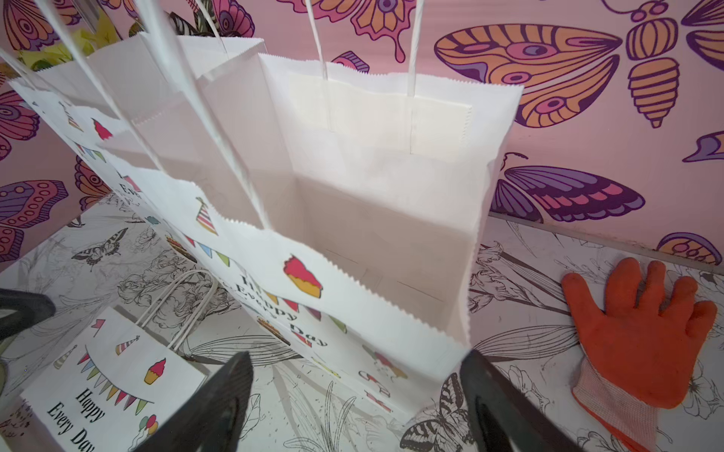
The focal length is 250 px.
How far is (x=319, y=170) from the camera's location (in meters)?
0.268

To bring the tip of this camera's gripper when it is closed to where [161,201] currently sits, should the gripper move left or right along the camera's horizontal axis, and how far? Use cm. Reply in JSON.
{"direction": "left", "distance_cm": 11.3}

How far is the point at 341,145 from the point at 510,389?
19.8 cm

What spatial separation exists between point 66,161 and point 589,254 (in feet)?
3.277

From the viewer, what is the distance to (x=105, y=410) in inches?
11.83

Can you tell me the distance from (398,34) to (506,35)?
131 mm

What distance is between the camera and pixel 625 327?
0.296 metres

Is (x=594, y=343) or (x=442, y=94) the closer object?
(x=442, y=94)

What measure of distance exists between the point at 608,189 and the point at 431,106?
361mm

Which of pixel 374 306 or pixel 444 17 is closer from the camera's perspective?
pixel 374 306

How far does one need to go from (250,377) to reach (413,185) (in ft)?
0.564

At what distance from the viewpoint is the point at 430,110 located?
6.65 inches

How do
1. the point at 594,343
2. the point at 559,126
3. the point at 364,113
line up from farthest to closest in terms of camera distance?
the point at 559,126 → the point at 594,343 → the point at 364,113

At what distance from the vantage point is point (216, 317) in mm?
362

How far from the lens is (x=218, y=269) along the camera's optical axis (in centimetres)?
19.0

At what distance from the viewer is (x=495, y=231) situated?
411 mm

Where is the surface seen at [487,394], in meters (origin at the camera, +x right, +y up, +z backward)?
(0.041, -0.050, -0.078)

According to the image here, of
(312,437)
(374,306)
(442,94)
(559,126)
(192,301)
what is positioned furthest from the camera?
(192,301)

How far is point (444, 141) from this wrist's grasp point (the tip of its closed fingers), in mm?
145

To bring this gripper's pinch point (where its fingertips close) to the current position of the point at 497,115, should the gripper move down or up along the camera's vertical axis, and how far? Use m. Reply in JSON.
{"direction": "up", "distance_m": 0.110}

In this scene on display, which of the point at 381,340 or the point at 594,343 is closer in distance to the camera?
the point at 381,340

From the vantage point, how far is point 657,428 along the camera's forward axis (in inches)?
9.81

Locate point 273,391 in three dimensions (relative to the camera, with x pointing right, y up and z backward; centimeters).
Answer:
(-9.7, -18.6, -29.9)

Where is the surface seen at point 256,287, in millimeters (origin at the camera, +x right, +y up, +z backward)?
(-61, -38, -158)

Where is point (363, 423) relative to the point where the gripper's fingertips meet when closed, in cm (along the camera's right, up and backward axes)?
(0.8, -15.2, -17.8)

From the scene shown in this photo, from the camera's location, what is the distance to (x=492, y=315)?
33.1 cm

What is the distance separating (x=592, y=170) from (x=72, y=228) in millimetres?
907
